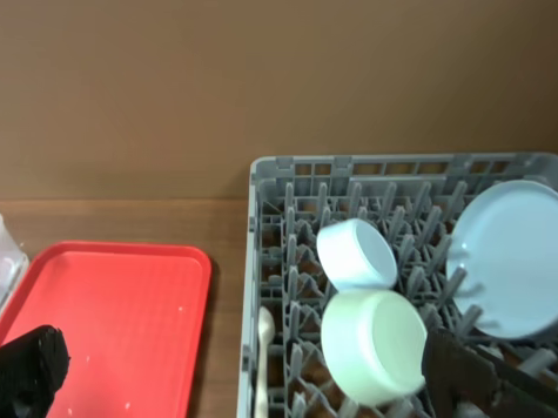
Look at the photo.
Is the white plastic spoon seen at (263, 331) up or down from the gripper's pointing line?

down

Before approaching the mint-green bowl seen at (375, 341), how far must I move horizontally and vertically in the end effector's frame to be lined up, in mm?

right by 119 mm, down by 182 mm

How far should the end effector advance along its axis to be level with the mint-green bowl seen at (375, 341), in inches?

roughly 7.5 in

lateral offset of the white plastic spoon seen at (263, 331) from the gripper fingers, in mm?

right by 26 mm

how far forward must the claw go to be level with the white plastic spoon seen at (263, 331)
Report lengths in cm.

roughly 30.1 cm

